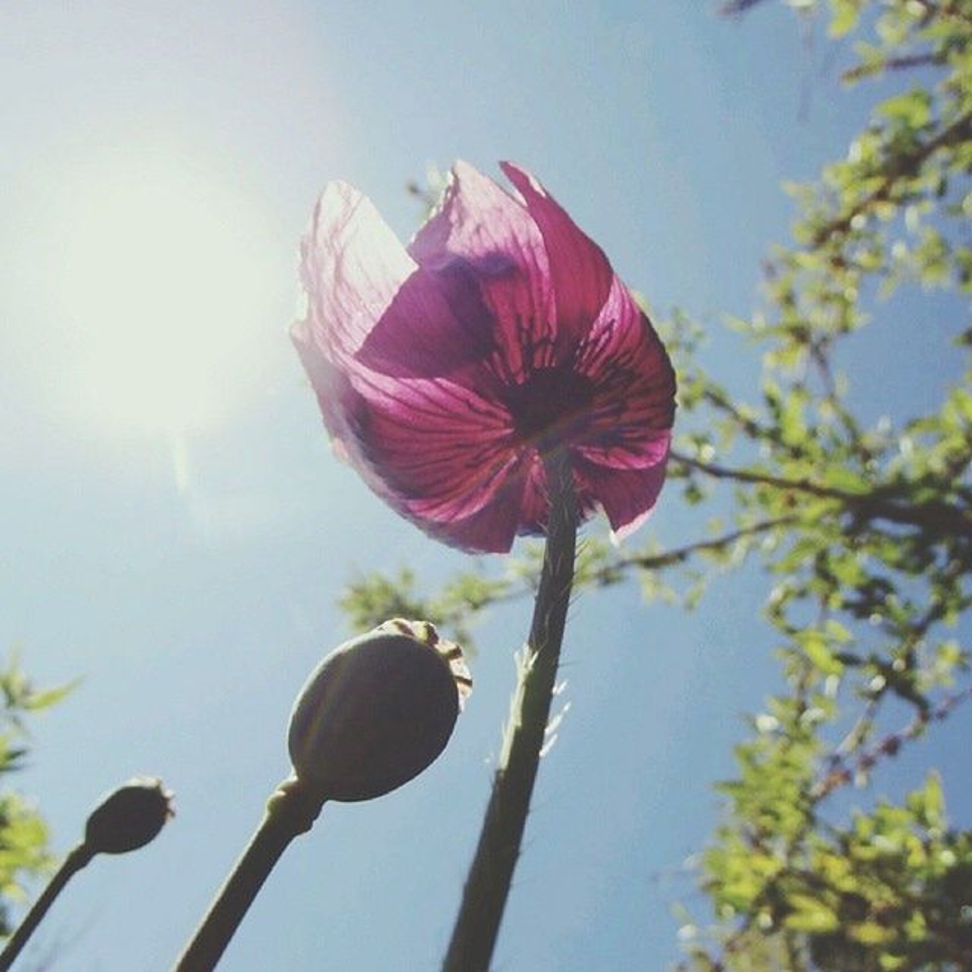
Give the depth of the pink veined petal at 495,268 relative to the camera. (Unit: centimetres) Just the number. 32.8
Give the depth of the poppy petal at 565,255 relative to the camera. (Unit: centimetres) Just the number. 31.9
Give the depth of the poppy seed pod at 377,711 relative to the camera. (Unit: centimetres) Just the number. 23.3
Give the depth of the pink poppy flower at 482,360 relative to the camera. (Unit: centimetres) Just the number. 34.3
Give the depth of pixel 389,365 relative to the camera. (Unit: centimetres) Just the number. 33.0
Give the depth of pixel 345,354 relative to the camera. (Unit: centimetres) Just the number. 33.0
